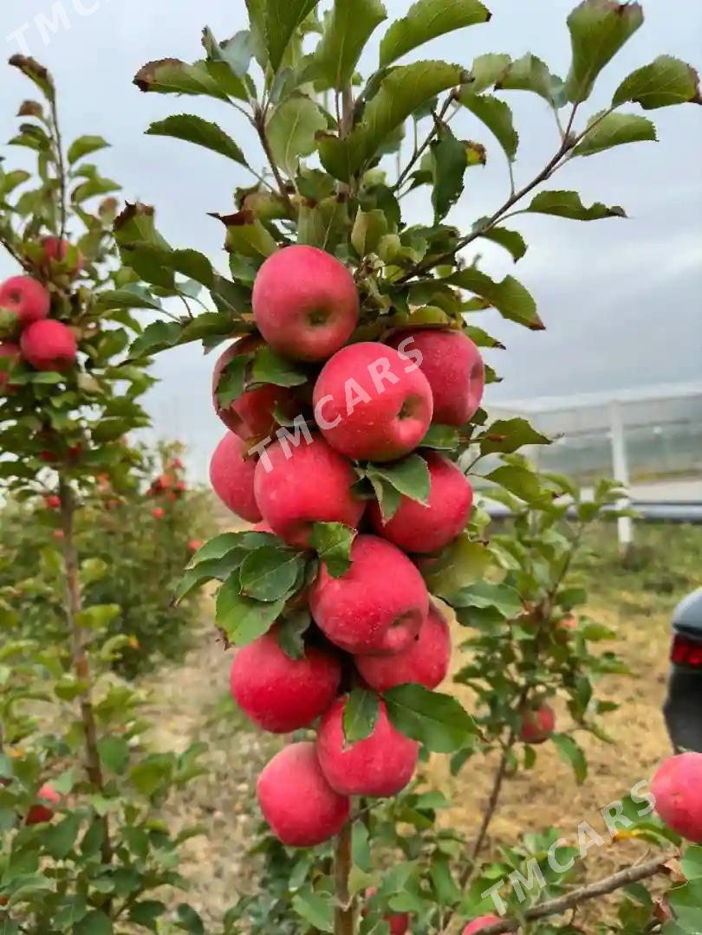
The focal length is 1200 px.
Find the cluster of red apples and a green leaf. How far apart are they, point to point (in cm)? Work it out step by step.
Cluster of red apples: pixel (384, 550), depth ≈ 75.9 cm
Green leaf: pixel (386, 114), depth ≈ 74.2 cm
Difference across the image ≈ 27.0 cm
Depth difference = 75.9 - 74.2 = 1.7 cm
Straight-line distance = √(difference across the image² + depth difference²) = √(27.0² + 1.7²) = 27.1 cm
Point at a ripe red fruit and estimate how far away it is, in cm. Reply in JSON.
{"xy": [371, 600], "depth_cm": 72.5}
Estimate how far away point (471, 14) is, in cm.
71.9
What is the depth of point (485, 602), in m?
0.833
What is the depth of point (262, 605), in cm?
74.9
